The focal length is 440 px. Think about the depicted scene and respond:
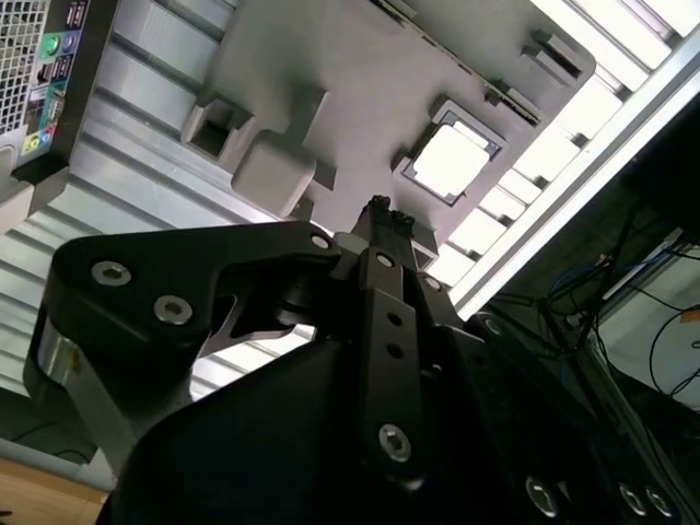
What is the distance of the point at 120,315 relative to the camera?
69 millimetres

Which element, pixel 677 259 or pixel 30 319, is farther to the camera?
pixel 677 259

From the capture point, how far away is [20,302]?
16.32 inches

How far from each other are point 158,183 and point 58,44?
4.48 inches

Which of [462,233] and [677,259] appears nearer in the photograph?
[462,233]

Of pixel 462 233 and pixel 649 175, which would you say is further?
pixel 649 175

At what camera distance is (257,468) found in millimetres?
59

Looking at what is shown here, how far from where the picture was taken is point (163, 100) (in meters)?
0.312

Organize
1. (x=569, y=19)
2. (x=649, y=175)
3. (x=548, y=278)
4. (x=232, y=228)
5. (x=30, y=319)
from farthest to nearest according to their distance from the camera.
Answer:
(x=548, y=278)
(x=649, y=175)
(x=30, y=319)
(x=569, y=19)
(x=232, y=228)

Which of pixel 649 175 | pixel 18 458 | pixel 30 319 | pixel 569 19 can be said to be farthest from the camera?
pixel 649 175

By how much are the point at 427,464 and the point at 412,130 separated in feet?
0.915

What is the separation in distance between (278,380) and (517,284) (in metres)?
1.442

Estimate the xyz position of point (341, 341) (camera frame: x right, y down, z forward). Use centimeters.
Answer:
(-0.1, 1.7, 9.1)

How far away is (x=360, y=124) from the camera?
31.1 centimetres

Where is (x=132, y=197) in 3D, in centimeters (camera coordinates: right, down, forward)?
(-17.6, -5.2, 35.4)

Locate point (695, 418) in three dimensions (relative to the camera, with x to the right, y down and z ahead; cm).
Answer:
(126.7, 57.7, 156.7)

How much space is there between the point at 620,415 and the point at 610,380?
8.7cm

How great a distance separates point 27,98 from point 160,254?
0.836ft

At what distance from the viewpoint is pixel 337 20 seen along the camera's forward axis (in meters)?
0.276

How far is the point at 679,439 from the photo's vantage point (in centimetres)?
163.6

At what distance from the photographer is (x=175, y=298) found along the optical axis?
7.7 cm

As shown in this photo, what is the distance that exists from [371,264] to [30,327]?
0.458m

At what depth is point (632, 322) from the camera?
128.7cm
